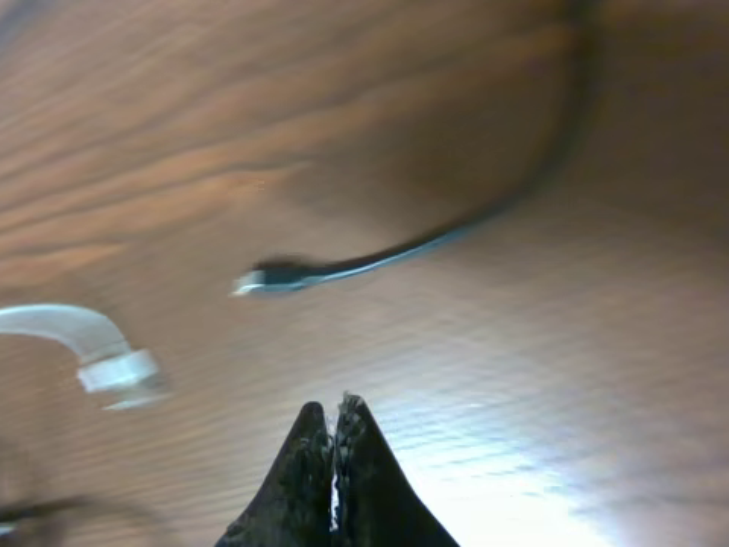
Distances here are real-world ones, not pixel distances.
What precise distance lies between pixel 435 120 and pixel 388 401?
0.387 ft

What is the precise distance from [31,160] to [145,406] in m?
0.14

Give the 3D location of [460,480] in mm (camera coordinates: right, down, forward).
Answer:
(38, 83, 201)

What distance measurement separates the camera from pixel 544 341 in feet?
0.64

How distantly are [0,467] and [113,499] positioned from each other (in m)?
0.07

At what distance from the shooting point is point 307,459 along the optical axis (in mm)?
70

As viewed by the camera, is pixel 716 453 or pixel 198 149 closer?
pixel 716 453

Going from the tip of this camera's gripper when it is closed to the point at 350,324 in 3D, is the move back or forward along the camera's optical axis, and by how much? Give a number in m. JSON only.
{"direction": "forward", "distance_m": 0.117}

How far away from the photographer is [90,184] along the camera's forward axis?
23.8 cm

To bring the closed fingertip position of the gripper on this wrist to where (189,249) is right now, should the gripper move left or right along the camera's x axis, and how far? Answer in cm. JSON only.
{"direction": "left", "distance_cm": 7.4}

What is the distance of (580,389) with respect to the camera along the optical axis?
19.4 cm

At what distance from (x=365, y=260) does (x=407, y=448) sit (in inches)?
3.14

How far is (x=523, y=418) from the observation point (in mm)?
197

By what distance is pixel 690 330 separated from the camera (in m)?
0.19

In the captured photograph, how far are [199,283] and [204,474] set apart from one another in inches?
3.50

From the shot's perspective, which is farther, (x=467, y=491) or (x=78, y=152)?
(x=78, y=152)

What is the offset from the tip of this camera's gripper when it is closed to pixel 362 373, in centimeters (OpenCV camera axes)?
(0.7, 0.8, 11.5)

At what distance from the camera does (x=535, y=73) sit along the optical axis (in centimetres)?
19.9

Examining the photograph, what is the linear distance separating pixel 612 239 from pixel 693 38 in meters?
0.08

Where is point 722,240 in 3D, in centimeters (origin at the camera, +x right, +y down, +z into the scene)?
(12.7, -1.2, 18.6)

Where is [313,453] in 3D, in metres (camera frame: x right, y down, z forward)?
(-0.008, 0.026, 0.072)

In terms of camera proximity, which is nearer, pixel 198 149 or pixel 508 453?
pixel 508 453

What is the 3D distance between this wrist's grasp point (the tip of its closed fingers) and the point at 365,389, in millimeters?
116

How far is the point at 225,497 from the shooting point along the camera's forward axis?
220 millimetres

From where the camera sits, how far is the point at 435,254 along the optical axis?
20.5 centimetres
